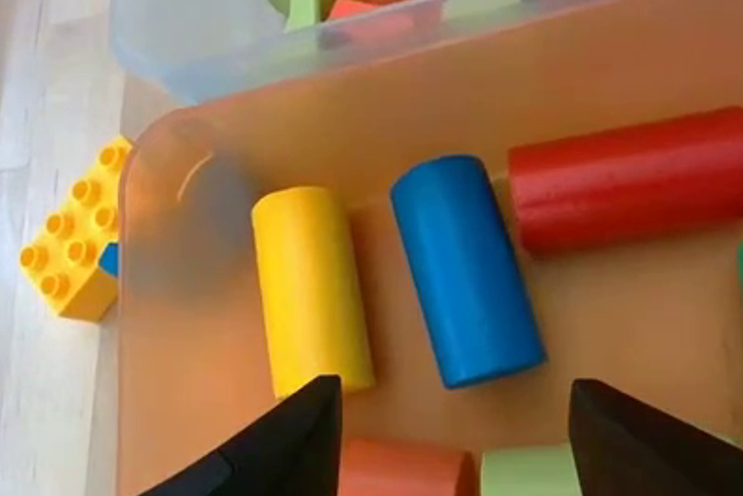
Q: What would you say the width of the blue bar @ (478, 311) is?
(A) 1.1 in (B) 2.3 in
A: A
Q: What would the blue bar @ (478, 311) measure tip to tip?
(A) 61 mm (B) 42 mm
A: A
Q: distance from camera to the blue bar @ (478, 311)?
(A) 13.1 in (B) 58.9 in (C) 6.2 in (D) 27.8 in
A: C
